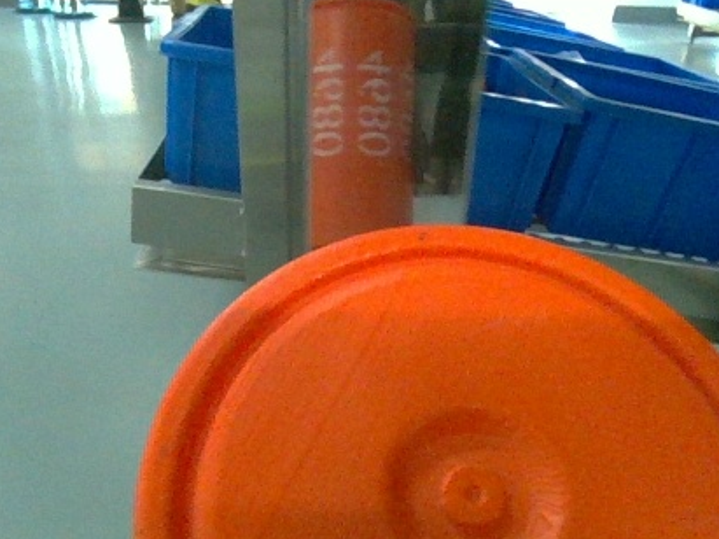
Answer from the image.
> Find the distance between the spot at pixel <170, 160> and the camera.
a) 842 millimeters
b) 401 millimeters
a
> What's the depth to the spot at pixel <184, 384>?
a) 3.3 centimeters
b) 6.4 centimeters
b
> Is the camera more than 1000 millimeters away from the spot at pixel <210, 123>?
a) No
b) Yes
a
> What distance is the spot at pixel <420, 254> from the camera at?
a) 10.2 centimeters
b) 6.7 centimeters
b
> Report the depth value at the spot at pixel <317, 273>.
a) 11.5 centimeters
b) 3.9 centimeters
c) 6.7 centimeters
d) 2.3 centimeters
c
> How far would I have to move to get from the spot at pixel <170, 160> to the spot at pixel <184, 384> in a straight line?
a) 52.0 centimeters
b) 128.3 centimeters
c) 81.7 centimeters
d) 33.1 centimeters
c
